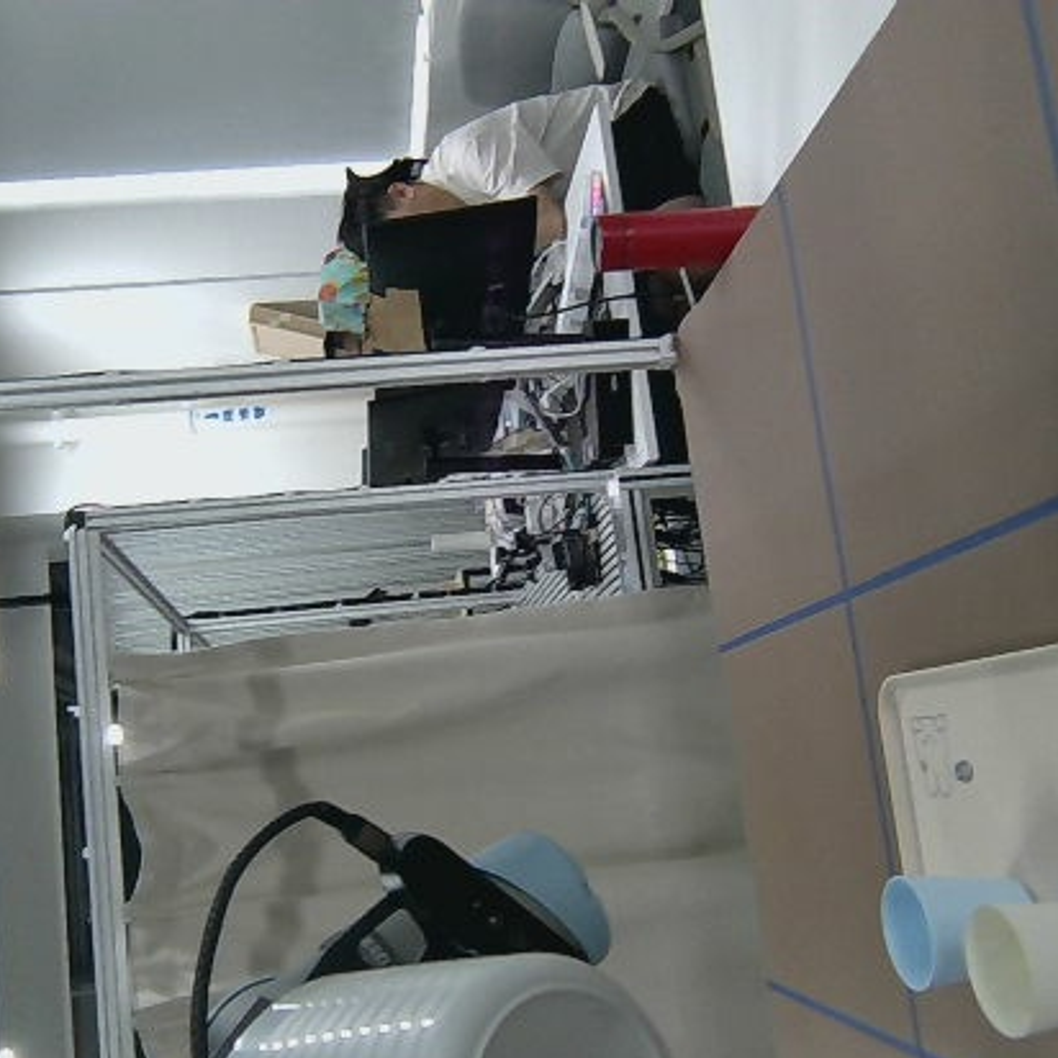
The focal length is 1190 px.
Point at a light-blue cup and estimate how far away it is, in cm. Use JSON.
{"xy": [928, 912], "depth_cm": 77.9}
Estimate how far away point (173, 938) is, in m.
1.918
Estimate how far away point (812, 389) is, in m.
1.100
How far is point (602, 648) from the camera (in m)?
2.020
